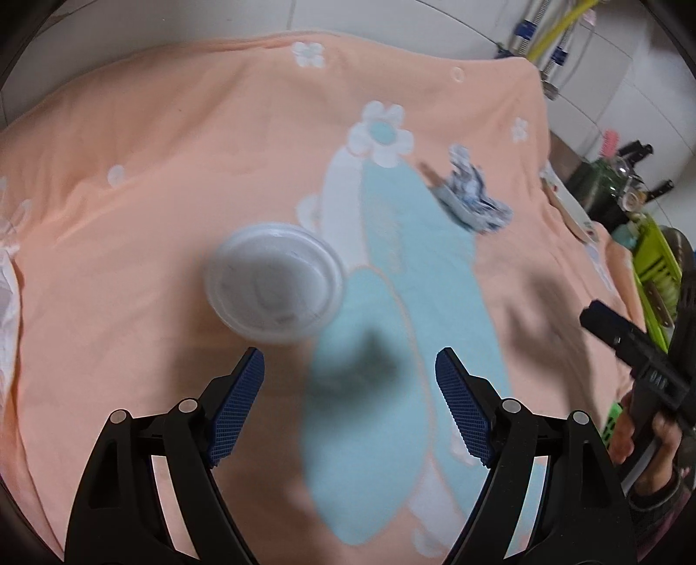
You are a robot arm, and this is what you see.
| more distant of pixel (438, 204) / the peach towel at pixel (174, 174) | Pixel (438, 204). |
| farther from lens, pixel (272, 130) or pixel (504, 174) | Pixel (504, 174). |
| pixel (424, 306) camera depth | 21.1 cm. |
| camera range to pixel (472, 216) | 25.6 cm. |
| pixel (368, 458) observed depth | 14.0 cm. |
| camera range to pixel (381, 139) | 30.8 cm. |
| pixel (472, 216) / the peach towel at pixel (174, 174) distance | 30.5 cm. |
